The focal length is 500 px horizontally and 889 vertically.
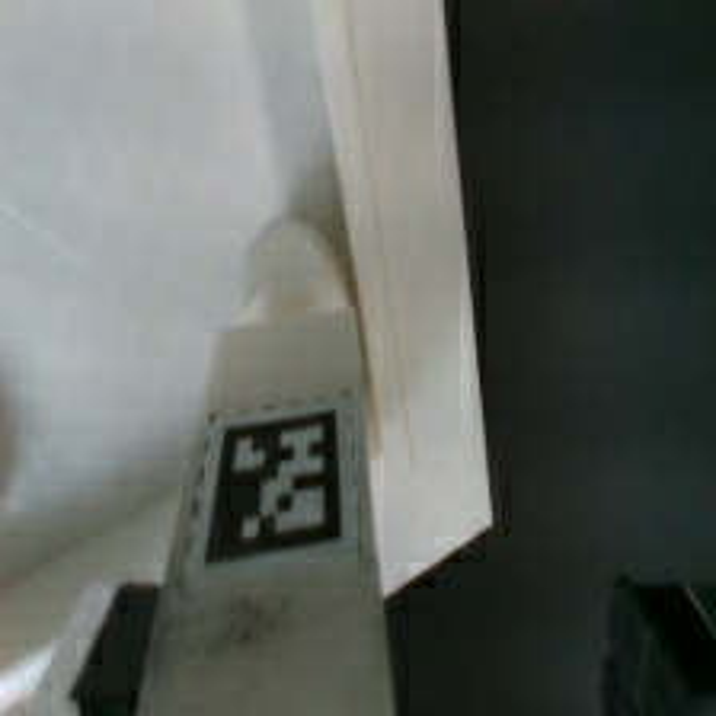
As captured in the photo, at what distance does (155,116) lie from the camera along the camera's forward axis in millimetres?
129

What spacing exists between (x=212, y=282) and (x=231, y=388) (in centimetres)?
5.1

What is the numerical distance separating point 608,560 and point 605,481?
22 mm

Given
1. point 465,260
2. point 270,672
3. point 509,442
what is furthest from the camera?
point 509,442

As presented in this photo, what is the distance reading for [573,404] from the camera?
177 mm

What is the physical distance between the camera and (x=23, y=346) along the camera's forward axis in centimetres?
13.7

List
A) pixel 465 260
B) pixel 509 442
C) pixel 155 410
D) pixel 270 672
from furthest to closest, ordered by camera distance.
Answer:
pixel 509 442 → pixel 155 410 → pixel 465 260 → pixel 270 672

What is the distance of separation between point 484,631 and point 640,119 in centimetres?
11.5

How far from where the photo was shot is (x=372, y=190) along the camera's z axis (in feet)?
0.39

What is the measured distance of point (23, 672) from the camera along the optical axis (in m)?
0.13

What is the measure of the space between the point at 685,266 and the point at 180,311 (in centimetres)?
16.5

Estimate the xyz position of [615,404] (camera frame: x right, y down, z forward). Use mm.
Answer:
(90, 10, 181)

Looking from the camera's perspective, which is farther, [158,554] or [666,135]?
[666,135]

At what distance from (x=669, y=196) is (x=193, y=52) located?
14.9 centimetres

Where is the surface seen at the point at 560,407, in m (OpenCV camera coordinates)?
(0.069, 0.011, 0.177)

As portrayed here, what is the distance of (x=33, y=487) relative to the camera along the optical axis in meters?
0.15

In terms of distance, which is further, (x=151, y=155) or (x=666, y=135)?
(x=666, y=135)

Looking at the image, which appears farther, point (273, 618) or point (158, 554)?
point (158, 554)

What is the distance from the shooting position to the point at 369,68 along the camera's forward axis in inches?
4.40

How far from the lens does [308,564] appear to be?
0.234ft

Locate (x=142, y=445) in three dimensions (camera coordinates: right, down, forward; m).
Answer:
(-0.065, 0.015, 0.149)

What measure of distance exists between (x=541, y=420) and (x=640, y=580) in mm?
68

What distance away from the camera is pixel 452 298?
128 millimetres
